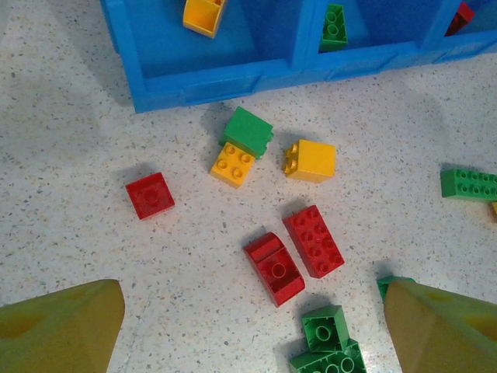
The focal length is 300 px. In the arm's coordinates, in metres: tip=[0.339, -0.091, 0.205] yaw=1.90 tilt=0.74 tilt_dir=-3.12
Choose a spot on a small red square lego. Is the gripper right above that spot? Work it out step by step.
Small red square lego: at (149, 192)
Spot straight below the gripper: (196, 270)
Offset right in the picture ≈ -0.045 m
Offset up in the picture ≈ 0.065 m
Picture right, in the arm's axes = (cos(yaw), sin(yaw)) = (cos(1.90), sin(1.90)) = (-0.323, 0.946)
Picture up, in the arm's axes = (-sin(yaw), cos(yaw)) = (-0.946, -0.323)
Move = offset right × picture right + offset up × picture up = -0.045 × (-0.323, 0.946) + 0.065 × (-0.946, -0.323) = (-0.047, -0.064) m
New position = tip + move = (0.339, -0.091) + (-0.047, -0.064) = (0.292, -0.155) m
Length of the move = √((-0.047)² + (-0.064)²) = 0.079 m
Lined up (within 0.02 m)? 0.079 ≥ 0.02, so no
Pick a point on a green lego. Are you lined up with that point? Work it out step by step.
Green lego: at (245, 131)
Spot straight below the gripper: (196, 270)
Offset right in the picture ≈ 0.035 m
Offset up in the picture ≈ 0.124 m
Picture right, in the arm's axes = (cos(yaw), sin(yaw)) = (cos(1.90), sin(1.90)) = (-0.323, 0.946)
Picture up, in the arm's axes = (-sin(yaw), cos(yaw)) = (-0.946, -0.323)
Move = offset right × picture right + offset up × picture up = 0.035 × (-0.323, 0.946) + 0.124 × (-0.946, -0.323) = (-0.129, -0.007) m
New position = tip + move = (0.339, -0.091) + (-0.129, -0.007) = (0.210, -0.098) m
Length of the move = √((-0.129)² + (-0.007)²) = 0.129 m
Lined up (within 0.02 m)? 0.129 ≥ 0.02, so no
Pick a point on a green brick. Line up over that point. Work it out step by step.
Green brick: at (461, 184)
Spot straight below the gripper: (196, 270)
Offset right in the picture ≈ 0.290 m
Offset up in the picture ≈ 0.093 m
Picture right, in the arm's axes = (cos(yaw), sin(yaw)) = (cos(1.90), sin(1.90)) = (-0.323, 0.946)
Picture up, in the arm's axes = (-sin(yaw), cos(yaw)) = (-0.946, -0.323)
Move = offset right × picture right + offset up × picture up = 0.290 × (-0.323, 0.946) + 0.093 × (-0.946, -0.323) = (-0.182, 0.244) m
New position = tip + move = (0.339, -0.091) + (-0.182, 0.244) = (0.157, 0.153) m
Length of the move = √((-0.182)² + 0.244²) = 0.304 m
Lined up before the move (within 0.02 m)? 0.304 ≥ 0.02, so no
